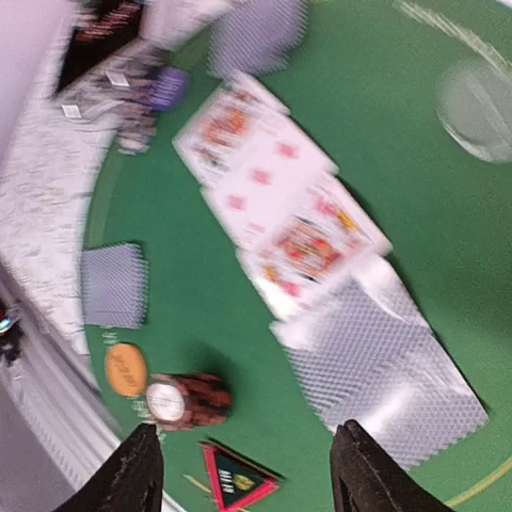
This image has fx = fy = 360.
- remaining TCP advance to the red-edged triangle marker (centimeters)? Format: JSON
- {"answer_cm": 7.2}
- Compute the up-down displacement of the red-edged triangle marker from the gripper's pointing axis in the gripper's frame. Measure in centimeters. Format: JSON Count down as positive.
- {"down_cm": 16.0}
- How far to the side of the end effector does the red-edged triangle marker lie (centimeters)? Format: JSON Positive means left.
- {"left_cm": 0.1}
